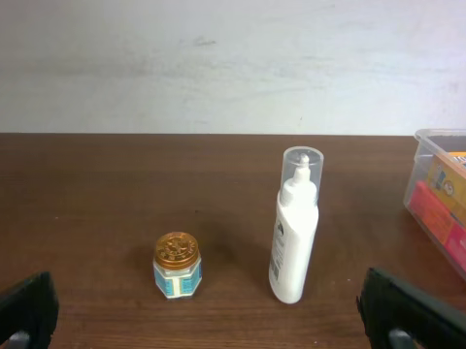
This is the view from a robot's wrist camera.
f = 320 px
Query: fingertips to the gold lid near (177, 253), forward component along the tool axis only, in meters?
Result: 0.145 m
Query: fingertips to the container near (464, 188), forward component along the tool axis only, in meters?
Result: 0.202 m
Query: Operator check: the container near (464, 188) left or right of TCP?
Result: Right
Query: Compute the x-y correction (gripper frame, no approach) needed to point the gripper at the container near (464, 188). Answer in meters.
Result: Right by 0.251 m, then down by 0.076 m
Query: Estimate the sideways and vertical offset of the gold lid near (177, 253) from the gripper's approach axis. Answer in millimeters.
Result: Left by 30 mm, then down by 109 mm
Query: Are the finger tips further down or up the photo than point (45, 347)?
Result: Up
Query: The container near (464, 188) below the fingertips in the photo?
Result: No
